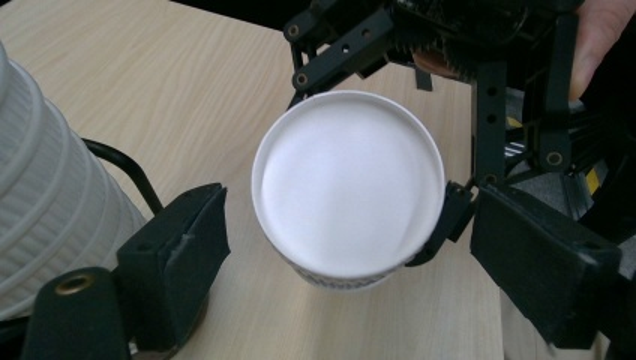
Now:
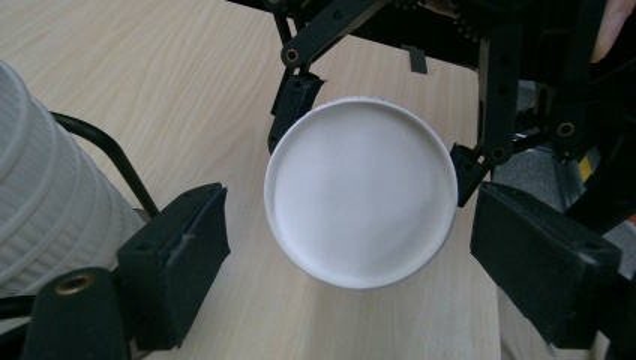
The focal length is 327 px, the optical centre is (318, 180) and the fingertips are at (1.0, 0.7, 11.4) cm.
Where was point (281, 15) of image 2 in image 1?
[297, 48]
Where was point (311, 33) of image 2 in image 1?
[321, 62]
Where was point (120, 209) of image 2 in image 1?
[130, 215]
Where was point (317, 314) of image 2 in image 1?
[323, 328]
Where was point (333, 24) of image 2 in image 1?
[341, 55]
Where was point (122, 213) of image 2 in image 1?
[131, 220]
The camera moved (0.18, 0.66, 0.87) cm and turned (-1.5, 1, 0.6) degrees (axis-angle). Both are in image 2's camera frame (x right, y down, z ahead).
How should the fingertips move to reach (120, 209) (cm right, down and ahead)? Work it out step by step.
Match in image 1: (130, 215)
Lens distortion: small
Corrected for the turn = (130, 215) rotated by (1.5, -1, -0.6) degrees = (123, 209)
Shift in x = 123 − 120 = 3 px, too small to triangulate
Depth ≈ 15.4 cm
Right of the camera = (x − centre x) × depth / focal length = (120 − 318) × 15.4 / 327 = -9.3 cm
Down from the camera = (y − centre y) × depth / focal length = (209 − 180) × 15.4 / 327 = 1.4 cm
From the fingertips = (right, down, depth) − fingertips = (-9.3, 1.4, 15.4) − (1.0, 0.7, 11.4) = (-10.3, 0.7, 4.0) cm
Between the fingers? no
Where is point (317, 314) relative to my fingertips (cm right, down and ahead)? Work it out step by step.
Match in image 1: (323, 328)
Lens distortion: small
Corrected for the turn = (323, 328) rotated by (1.5, -1, -0.6) degrees = (319, 318)
Shift in y = 318 − 314 = 4 px, too small to triangulate
Depth ≈ 23.3 cm
Right of the camera = (x − centre x) × depth / focal length = (317 − 318) × 23.3 / 327 = -0.1 cm
Down from the camera = (y − centre y) × depth / focal length = (314 − 180) × 23.3 / 327 = 9.5 cm
From the fingertips = (right, down, depth) − fingertips = (-0.1, 9.5, 23.3) − (1.0, 0.7, 11.4) = (-1.1, 8.8, 11.9) cm
Between the fingers? no
